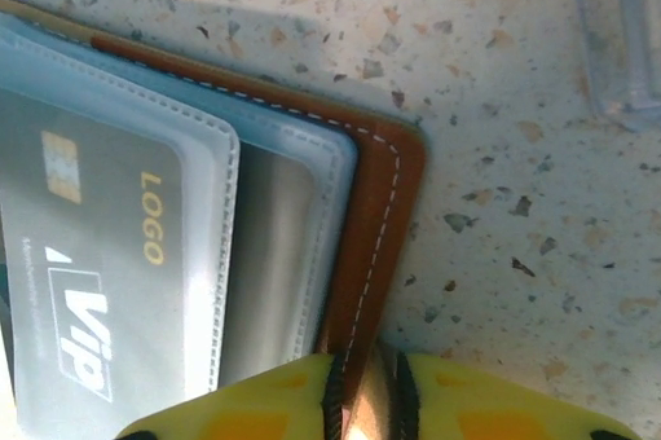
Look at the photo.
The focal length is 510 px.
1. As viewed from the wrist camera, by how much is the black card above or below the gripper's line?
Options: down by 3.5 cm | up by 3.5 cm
up by 3.5 cm
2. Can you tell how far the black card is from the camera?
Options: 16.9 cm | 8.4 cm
8.4 cm
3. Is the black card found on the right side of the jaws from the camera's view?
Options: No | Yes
No
